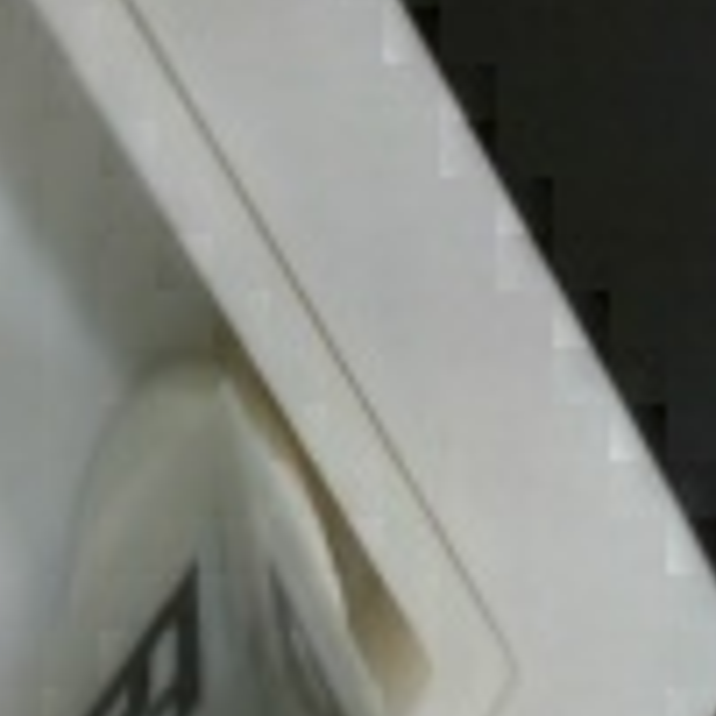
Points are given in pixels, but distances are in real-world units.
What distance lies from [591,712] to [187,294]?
5.9cm

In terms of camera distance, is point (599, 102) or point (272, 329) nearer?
point (272, 329)

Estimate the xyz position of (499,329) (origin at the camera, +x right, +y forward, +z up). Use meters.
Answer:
(0.016, 0.128, 0.002)

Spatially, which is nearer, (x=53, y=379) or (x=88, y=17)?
(x=88, y=17)

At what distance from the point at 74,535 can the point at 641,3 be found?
0.286ft

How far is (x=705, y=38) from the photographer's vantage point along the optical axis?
160 millimetres

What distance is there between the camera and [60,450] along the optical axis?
14.8cm

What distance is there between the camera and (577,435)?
13.1 cm

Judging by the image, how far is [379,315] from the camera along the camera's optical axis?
12.6 centimetres

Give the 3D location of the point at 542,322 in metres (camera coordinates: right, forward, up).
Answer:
(0.020, 0.129, 0.002)

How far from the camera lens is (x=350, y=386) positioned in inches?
4.98

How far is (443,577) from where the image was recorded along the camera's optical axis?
0.426ft

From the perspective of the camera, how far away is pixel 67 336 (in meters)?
0.147

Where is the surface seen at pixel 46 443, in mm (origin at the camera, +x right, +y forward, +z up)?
(-42, 148, -6)

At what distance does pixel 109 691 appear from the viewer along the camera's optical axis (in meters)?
0.092

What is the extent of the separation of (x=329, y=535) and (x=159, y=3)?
0.131 ft

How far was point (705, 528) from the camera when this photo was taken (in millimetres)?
168

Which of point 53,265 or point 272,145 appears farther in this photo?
point 53,265

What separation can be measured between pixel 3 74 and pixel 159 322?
27 millimetres

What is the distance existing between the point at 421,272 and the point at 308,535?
21mm
